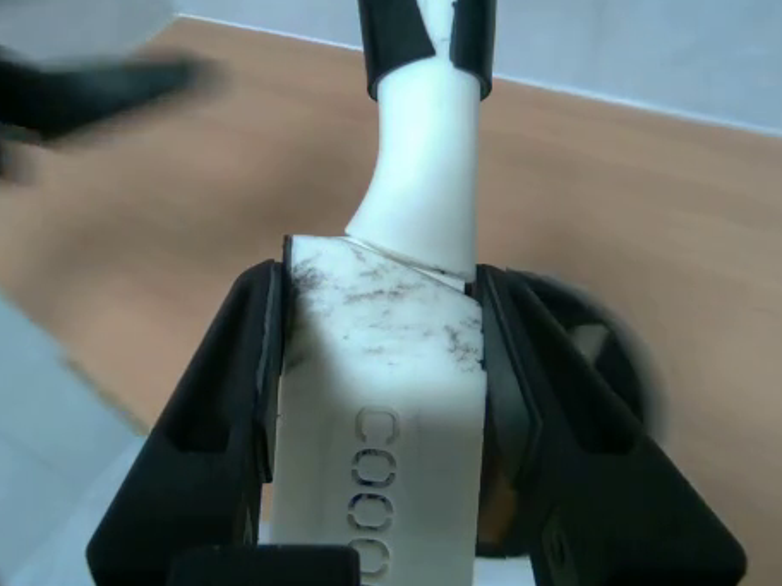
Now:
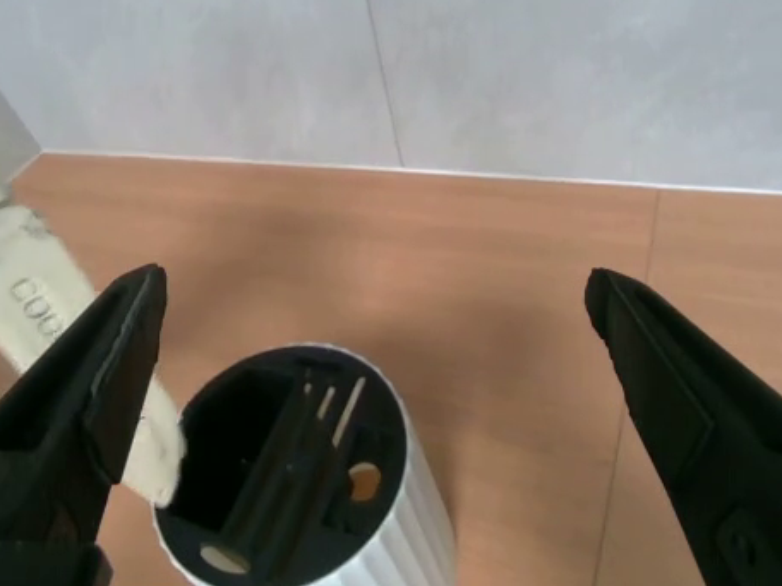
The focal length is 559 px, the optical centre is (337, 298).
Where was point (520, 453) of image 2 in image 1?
[706, 443]
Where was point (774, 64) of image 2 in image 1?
out of view
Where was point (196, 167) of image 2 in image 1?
[347, 56]
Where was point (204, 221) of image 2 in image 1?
[351, 117]
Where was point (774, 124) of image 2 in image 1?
out of view
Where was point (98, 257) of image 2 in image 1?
[233, 138]
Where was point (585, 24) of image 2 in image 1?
out of view
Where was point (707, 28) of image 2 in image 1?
out of view
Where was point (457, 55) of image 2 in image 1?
out of view
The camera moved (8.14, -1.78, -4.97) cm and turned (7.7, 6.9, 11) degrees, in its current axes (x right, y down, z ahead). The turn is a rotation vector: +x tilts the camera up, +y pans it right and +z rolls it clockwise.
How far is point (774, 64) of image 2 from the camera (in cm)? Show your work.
Same point in image 1: out of view, so can't triangulate
Depth by eye ≈ 45.3 cm
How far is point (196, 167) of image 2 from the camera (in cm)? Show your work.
Same point in image 1: (347, 56)
Lens distortion: small
With the camera's turn undone = (347, 56) rotated by (-7.7, -6.9, -11) degrees = (243, 147)
Disparity in x = 243 - 196 = 47 px
Pixels from centre = 243 - 337 = -94 px
Depth = (focal length × move right - pixels from centre × move ahead) / disparity = (559 × 8.14 - (-94) × (-4.97)) / 47 = (4550.26 - 467.18) / 47 = 4083.08 / 47 = 86.9 cm
